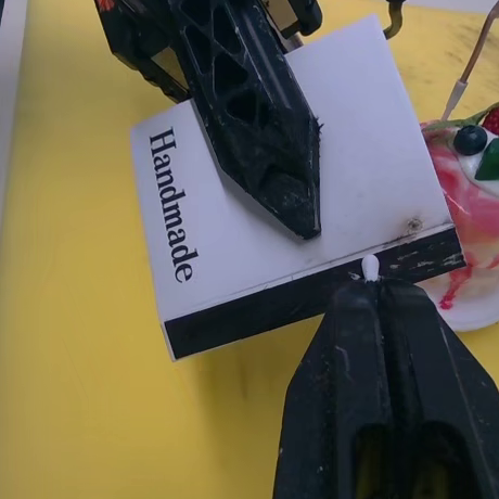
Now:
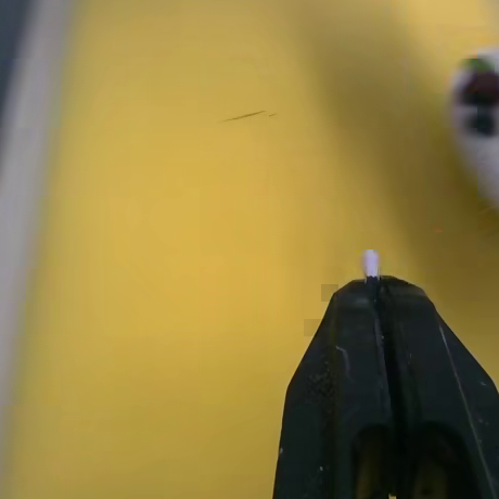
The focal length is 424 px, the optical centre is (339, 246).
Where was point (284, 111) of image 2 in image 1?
hidden
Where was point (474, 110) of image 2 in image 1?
hidden
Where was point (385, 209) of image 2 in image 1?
hidden
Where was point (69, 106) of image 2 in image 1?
out of view
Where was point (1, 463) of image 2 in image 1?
out of view
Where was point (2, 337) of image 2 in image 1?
out of view
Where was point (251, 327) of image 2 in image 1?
[149, 447]
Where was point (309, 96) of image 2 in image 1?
hidden
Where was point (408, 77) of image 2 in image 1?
hidden
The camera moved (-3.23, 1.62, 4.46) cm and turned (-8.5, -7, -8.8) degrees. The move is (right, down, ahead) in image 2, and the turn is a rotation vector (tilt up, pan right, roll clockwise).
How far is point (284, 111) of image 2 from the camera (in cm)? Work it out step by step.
Same point in image 1: hidden, so can't triangulate
Depth by eye ≈ 16.0 cm
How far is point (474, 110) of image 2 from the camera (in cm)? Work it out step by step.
Same point in image 1: hidden, so can't triangulate
Depth by eye ≈ 17.8 cm
